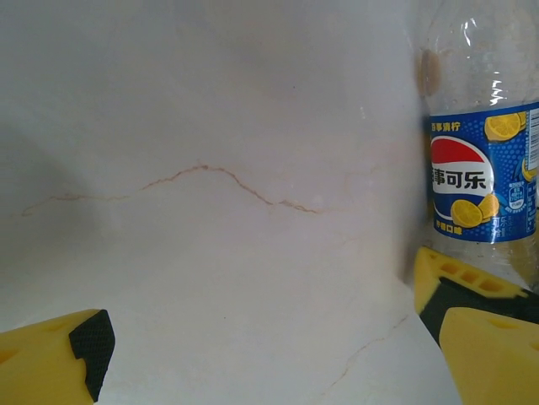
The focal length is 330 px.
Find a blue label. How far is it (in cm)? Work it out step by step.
Position in the image: (485, 151)
Edge pixels: (484, 111), (484, 241)
Size in the image = 241 − 111 = 130 px
Actual size ≈ 8.1 cm
Depth = focal length × actual size ÷ size in the image = 330 × 8.1 ÷ 130 = 20.6 cm
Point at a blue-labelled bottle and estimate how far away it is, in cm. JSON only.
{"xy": [482, 55], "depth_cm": 18.6}
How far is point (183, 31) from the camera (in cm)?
12.6
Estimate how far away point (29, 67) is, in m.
0.101
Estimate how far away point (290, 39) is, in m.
0.154
